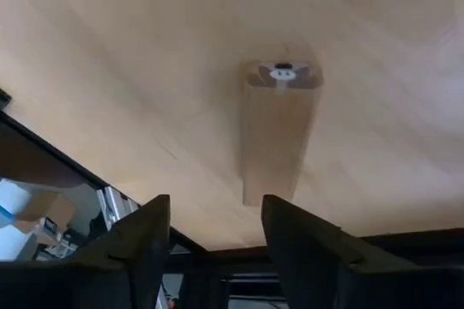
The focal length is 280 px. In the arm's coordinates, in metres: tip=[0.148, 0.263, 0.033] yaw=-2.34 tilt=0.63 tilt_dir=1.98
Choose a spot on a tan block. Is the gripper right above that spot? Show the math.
Tan block: at (277, 129)
Spot straight below the gripper: (235, 137)
Error right in the image ~ 0.014 m
Error up in the image ~ 0.018 m
Image right, in the arm's axes = (cos(yaw), sin(yaw)) = (cos(-2.34), sin(-2.34)) = (-0.696, -0.718)
Image up, in the arm's axes = (-sin(yaw), cos(yaw)) = (0.718, -0.696)
Move = error right * image right + error up * image up = 0.014 * (-0.696, -0.718) + 0.018 * (0.718, -0.696) = (0.003, -0.023) m
New position = tip + move = (0.148, 0.263) + (0.003, -0.023) = (0.151, 0.240) m
Length of the move = sqrt(0.003**2 + (-0.023)**2) = 0.023 m
Lined up (within 0.02 m)? 0.023 >= 0.02, so no
